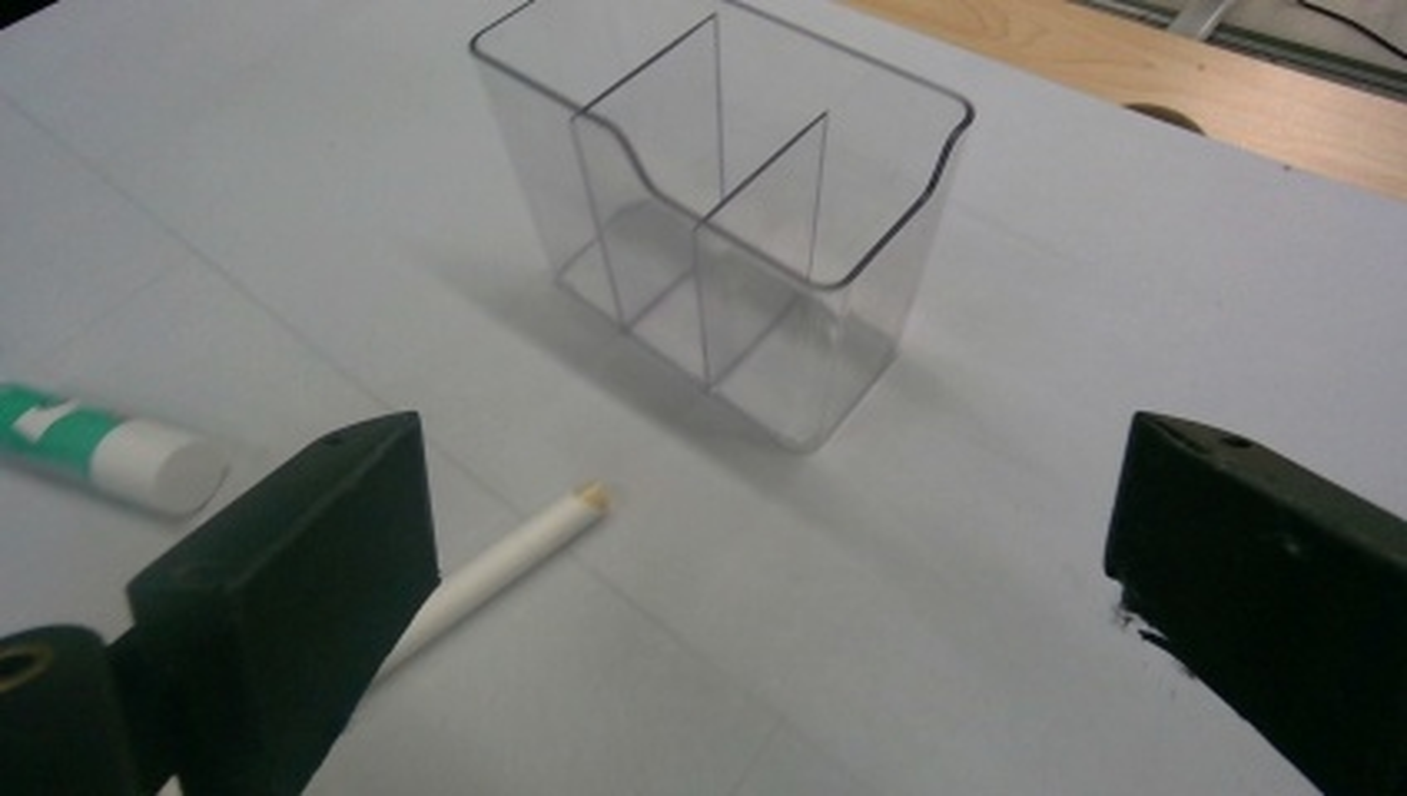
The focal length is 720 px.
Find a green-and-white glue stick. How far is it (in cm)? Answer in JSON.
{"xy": [137, 459], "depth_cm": 22.7}
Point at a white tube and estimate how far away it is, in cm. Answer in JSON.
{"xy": [466, 588], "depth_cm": 21.5}
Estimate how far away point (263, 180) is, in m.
0.33
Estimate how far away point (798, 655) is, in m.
0.21
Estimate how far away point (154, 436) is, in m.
0.23
